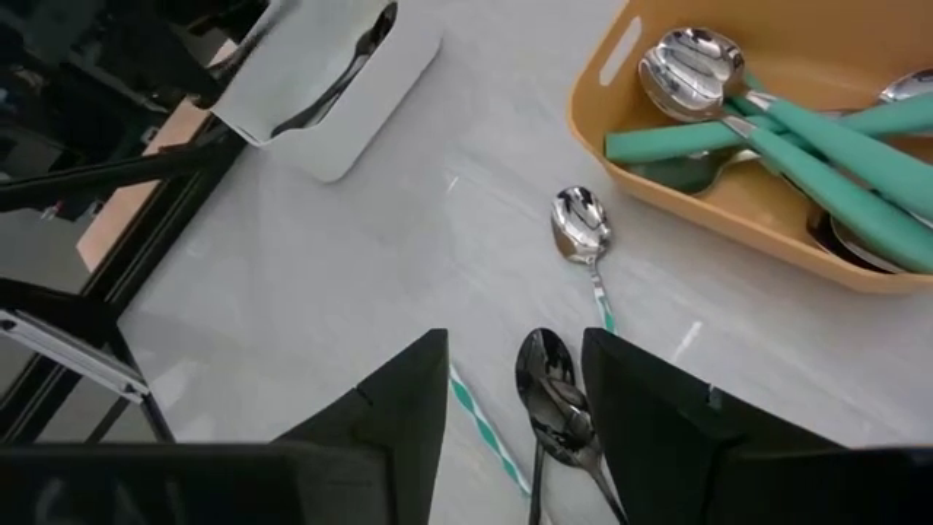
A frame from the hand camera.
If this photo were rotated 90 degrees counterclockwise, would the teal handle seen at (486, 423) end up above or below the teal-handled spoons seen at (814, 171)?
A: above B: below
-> B: below
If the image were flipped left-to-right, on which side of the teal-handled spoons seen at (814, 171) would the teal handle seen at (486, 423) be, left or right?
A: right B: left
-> A: right
